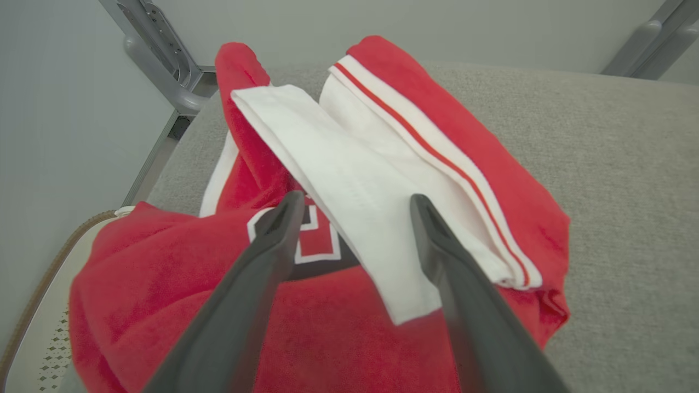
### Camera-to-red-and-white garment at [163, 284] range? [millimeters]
Around 117mm

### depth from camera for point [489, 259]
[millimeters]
Around 108mm

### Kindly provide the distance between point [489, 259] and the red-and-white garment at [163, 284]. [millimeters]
Around 140mm

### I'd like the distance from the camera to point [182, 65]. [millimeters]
Around 616mm

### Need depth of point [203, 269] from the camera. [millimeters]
Around 117mm

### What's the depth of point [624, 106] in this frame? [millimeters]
Around 200mm

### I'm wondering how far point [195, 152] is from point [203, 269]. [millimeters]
Around 134mm

